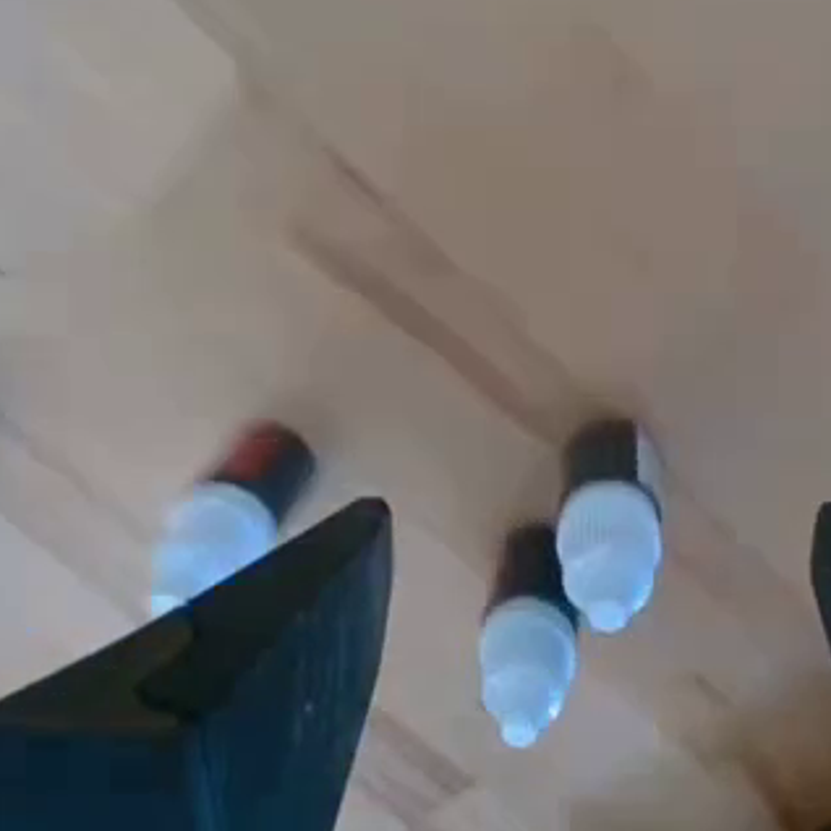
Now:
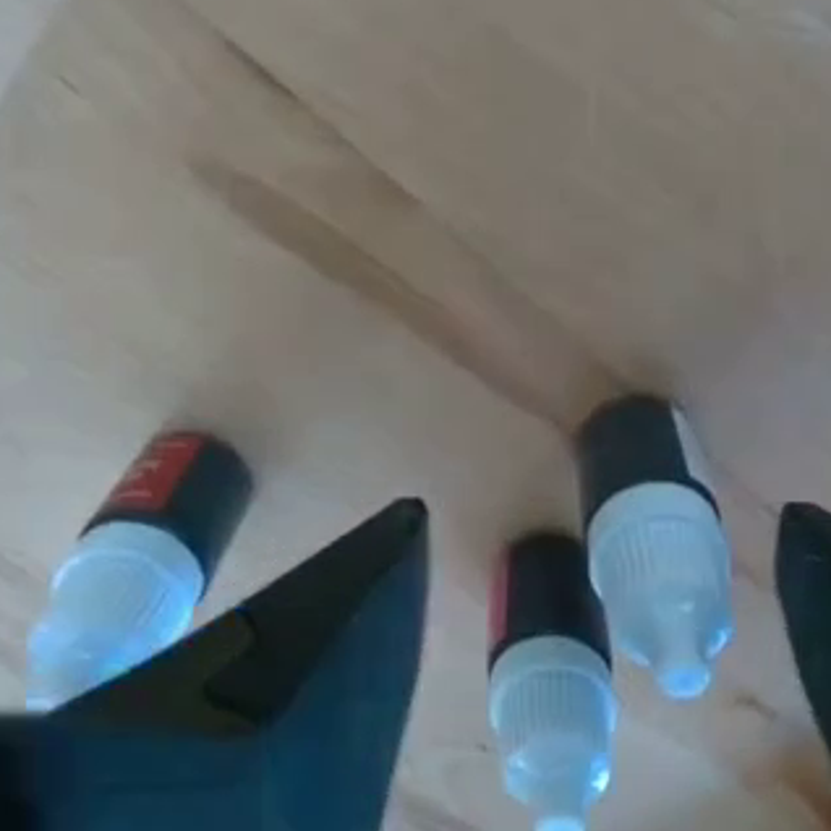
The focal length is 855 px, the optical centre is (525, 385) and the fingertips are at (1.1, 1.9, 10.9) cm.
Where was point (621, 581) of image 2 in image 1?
[577, 556]
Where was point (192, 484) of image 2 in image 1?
[269, 460]
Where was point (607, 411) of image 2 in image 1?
[587, 429]
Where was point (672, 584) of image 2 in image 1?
[617, 561]
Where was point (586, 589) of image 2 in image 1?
[556, 562]
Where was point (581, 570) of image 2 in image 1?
[553, 547]
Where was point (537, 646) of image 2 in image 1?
[519, 606]
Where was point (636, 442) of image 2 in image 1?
[600, 452]
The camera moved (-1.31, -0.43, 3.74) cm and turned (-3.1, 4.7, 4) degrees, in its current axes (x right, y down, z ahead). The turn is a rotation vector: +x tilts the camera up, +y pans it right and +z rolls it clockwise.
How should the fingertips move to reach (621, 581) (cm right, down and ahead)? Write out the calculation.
Same point in image 1: (577, 556)
Lens distortion: small
Without the rotation = (577, 556) rotated by (3.1, -4.7, -4) degrees = (517, 507)
Shift in x = 517 - 621 = -104 px
Pixels from centre = 517 - 525 = -8 px
Depth = (focal length · move right - pixels from centre · move ahead) / shift = (855 · (-1.31) - (-8) · 3.74) / (-104) = (-1120.05 - (-29.92)) / (-104) = -1090.13 / (-104) = 10.5 cm
Right of the camera = (x - centre x) · depth / focal length = (621 - 525) · 10.5 / 855 = 1.2 cm
Down from the camera = (y - centre y) · depth / focal length = (581 - 385) · 10.5 / 855 = 2.4 cm
Offset = (right, down, depth) - fingertips = (1.2, 2.4, 10.5) - (1.1, 1.9, 10.9) = (0.1, 0.5, -0.4) cm
Between the fingers? yes
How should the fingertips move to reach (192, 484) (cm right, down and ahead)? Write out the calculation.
Same point in image 1: (269, 460)
Lens distortion: small
Without the rotation = (269, 460) rotated by (3.1, -4.7, -4) degrees = (196, 436)
Shift in y = 436 - 484 = -48 px
Pixels from centre = 436 - 385 = 51 px
Depth = (focal length · move down - pixels from centre · move ahead) / shift = (855 · (-0.43) - 51 · 3.74) / (-48) = (-367.65 - 190.74) / (-48) = -558.39 / (-48) = 11.6 cm
Right of the camera = (x - centre x) · depth / focal length = (192 - 525) · 11.6 / 855 = -4.5 cm
Down from the camera = (y - centre y) · depth / focal length = (484 - 385) · 11.6 / 855 = 1.3 cm
Offset = (right, down, depth) - fingertips = (-4.5, 1.3, 11.6) - (1.1, 1.9, 10.9) = (-5.6, -0.6, 0.7) cm
Between the fingers? no
